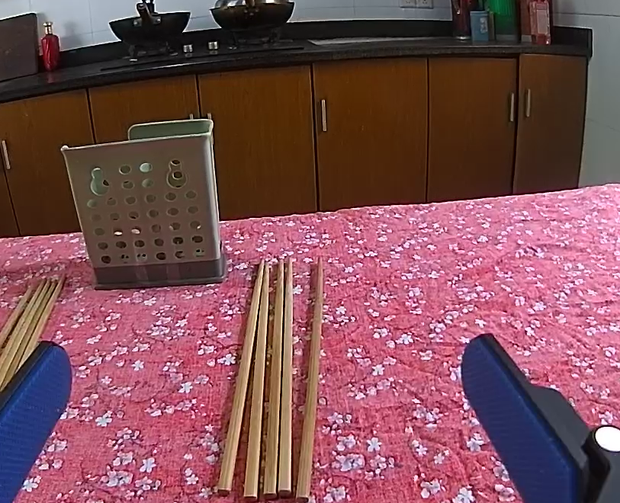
Question: Depth estimate for the spot at pixel [271, 415], please. Round it.
Answer: I'd estimate 11 inches.

Question: Which has the larger depth value, the pale green perforated utensil holder @ [151, 207] or the spot at pixel [550, 344]?
Answer: The pale green perforated utensil holder @ [151, 207] is the farther one.

Question: Which is farther out, the spot at pixel [233, 284] or the spot at pixel [50, 200]?
Answer: That's the spot at pixel [50, 200].

Question: When you look at this photo, can you tell me which of the two, the spot at pixel [207, 69] or the spot at pixel [14, 421], is positioned farther away from the camera that took it?
Answer: The spot at pixel [207, 69] is farther.

